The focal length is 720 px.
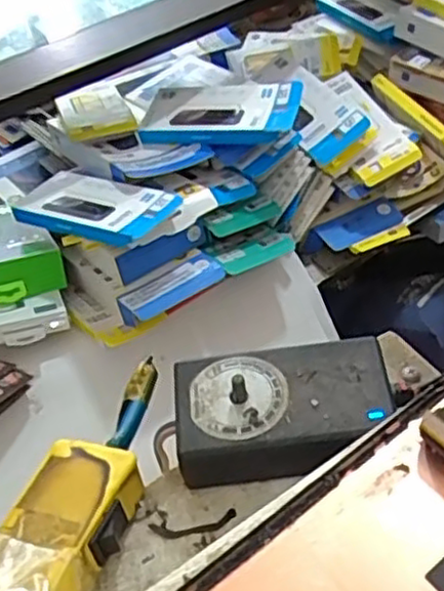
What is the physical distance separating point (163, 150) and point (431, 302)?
18.27 inches

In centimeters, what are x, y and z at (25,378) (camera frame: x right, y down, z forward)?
(-22.3, 9.5, 83.9)

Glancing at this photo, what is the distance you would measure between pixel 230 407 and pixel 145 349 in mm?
629

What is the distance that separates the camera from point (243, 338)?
0.958m

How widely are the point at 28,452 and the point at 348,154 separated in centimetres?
56.3

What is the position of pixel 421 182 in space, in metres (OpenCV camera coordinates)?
(0.302, -0.170, 1.071)

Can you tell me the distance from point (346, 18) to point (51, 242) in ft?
2.376

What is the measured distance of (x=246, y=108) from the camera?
3.072ft

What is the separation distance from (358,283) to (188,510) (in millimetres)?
893

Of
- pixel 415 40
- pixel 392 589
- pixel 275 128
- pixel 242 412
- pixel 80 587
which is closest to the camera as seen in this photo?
pixel 392 589

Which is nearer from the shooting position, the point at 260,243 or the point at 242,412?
the point at 242,412

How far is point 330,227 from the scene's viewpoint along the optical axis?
3.277 ft

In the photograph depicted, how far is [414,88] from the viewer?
1.168 meters

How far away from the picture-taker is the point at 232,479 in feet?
0.982

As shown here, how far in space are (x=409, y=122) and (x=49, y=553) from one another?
3.269 feet

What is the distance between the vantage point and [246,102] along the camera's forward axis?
0.944 metres

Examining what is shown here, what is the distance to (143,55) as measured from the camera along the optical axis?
36.66 inches

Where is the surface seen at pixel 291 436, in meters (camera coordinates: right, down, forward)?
(0.028, 0.056, 0.282)

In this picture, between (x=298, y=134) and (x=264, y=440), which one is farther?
(x=298, y=134)

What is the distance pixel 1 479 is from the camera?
2.691 feet

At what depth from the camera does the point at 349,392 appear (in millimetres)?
291

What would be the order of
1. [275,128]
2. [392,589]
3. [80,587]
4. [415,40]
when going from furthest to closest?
[415,40] > [275,128] > [80,587] > [392,589]

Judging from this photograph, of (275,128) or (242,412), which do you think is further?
(275,128)
